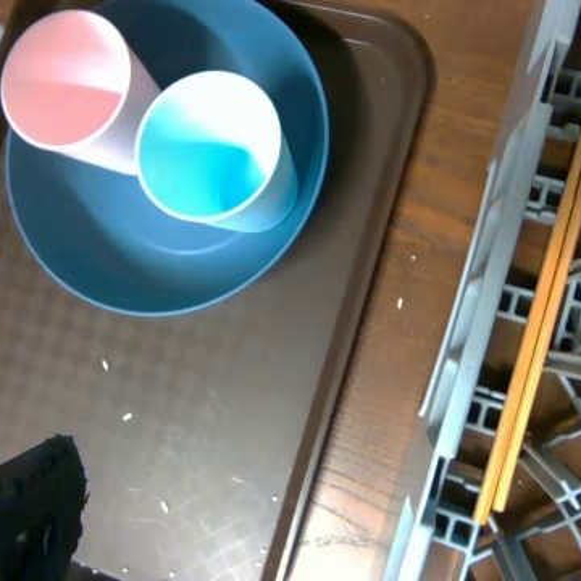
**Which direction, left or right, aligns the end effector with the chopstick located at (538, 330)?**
right

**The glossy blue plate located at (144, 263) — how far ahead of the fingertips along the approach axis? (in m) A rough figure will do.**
0.25 m

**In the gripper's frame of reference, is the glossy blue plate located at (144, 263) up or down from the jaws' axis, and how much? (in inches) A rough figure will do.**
down: 2 in

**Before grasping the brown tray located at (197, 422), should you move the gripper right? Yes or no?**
no

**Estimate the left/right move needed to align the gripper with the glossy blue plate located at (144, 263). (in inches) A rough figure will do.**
left: 5 in

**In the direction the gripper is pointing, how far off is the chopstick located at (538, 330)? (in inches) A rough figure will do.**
5 in

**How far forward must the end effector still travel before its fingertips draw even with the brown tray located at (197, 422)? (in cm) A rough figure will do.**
20 cm

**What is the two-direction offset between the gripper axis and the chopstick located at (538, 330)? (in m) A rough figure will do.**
right: 0.09 m, then down: 0.04 m

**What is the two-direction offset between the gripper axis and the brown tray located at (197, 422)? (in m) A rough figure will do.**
left: 0.09 m, then down: 0.15 m

